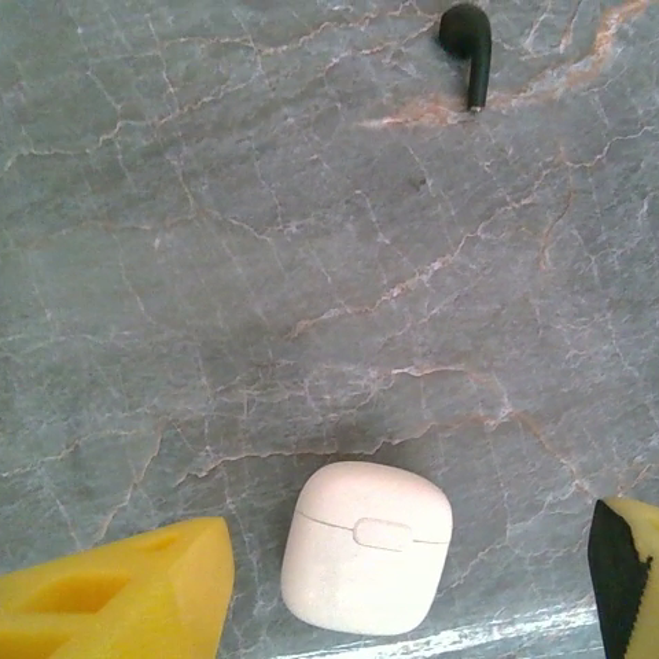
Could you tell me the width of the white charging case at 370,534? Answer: ~0.044 metres
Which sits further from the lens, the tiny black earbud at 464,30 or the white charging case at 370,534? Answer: The tiny black earbud
